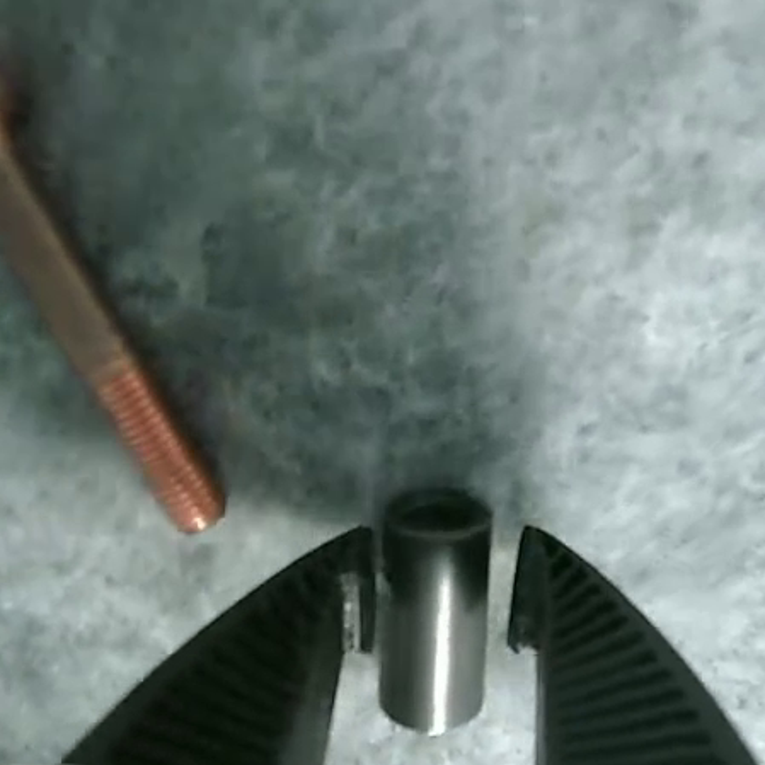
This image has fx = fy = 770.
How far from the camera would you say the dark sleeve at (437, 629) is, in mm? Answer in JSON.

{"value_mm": 111}

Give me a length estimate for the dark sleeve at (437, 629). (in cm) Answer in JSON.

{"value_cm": 3.7}

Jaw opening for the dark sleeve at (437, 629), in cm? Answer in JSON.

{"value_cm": 1.6}

